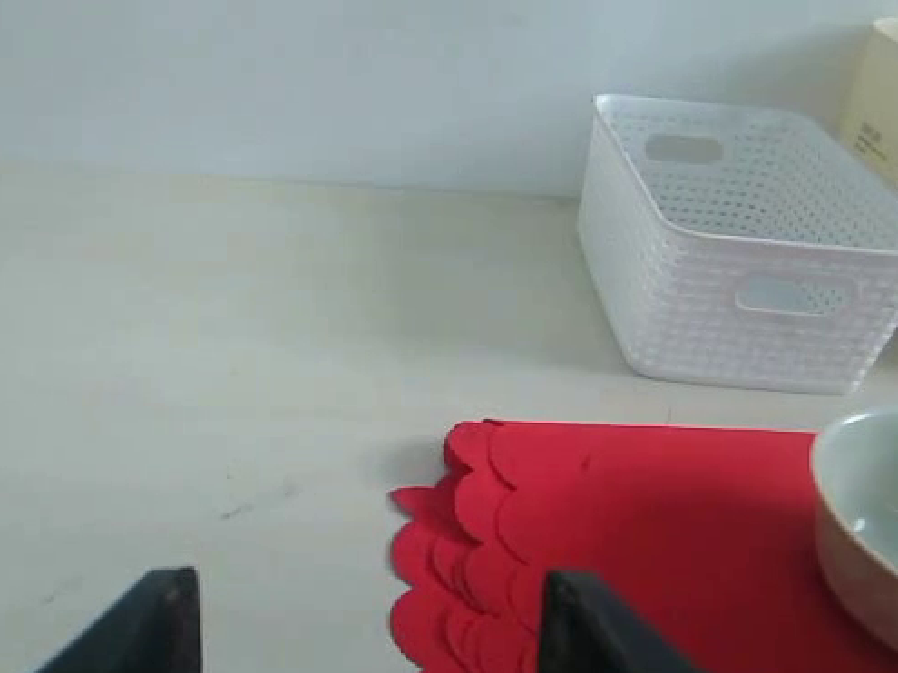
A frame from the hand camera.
Question: Measuring x from the photo's centre, increasing to the left, is the red cloth at column 692, row 517's horizontal error positive or negative?
Answer: negative

Question: Suppose the image is mirrored so that its top and bottom trade places. Is the red cloth at column 692, row 517 then on the right or left side?
Answer: right

